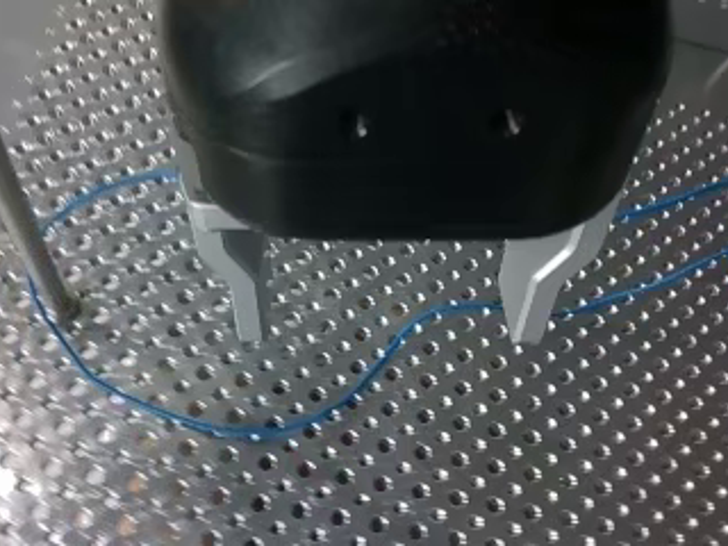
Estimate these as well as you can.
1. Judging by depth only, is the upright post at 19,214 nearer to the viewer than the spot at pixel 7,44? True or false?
true
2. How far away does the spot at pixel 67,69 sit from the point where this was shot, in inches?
Around 16.7 inches.
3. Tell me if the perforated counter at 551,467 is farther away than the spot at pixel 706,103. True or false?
false
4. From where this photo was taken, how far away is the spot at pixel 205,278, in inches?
15.1 inches or so.
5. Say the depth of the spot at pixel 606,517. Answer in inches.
14.6 inches or so.
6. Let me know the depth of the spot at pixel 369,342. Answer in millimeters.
Somewhere near 386 millimeters.
